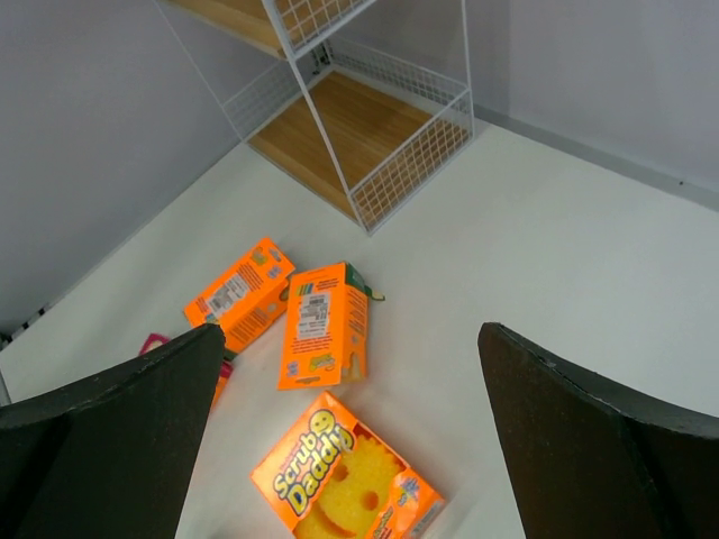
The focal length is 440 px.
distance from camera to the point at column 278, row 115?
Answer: Roughly 709 millimeters
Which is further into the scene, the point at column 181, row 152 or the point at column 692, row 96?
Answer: The point at column 181, row 152
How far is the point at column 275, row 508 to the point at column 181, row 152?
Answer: Roughly 585 millimeters
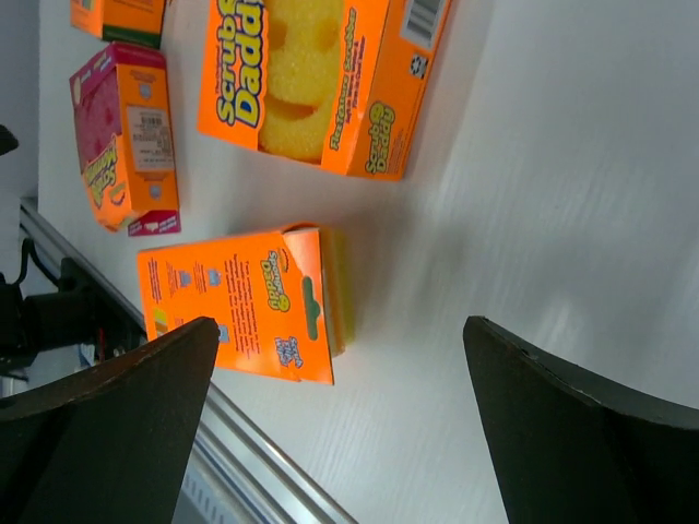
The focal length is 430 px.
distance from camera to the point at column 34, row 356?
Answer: Roughly 432 millimeters
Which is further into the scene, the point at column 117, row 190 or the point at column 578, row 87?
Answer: The point at column 117, row 190
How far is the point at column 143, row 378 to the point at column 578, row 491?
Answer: Roughly 91 millimeters
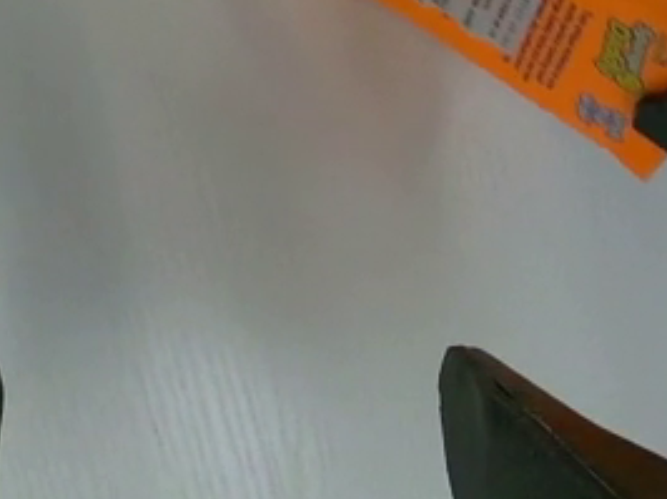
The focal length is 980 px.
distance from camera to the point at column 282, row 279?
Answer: Roughly 319 millimeters
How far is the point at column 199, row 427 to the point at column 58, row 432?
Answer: Roughly 45 millimeters
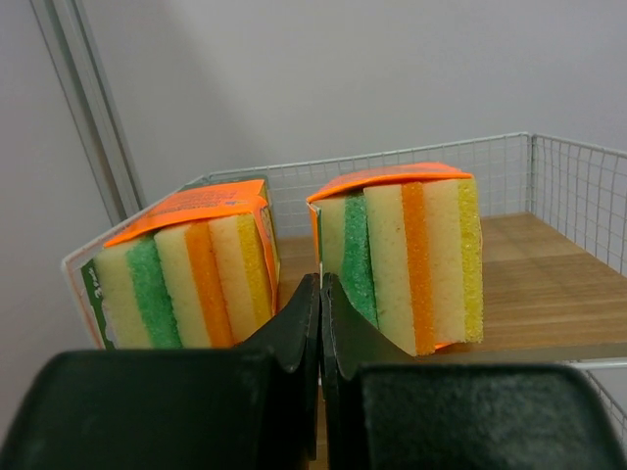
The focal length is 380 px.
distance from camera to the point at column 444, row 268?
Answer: Roughly 152 millimeters
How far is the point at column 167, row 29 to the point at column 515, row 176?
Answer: Roughly 353 millimeters
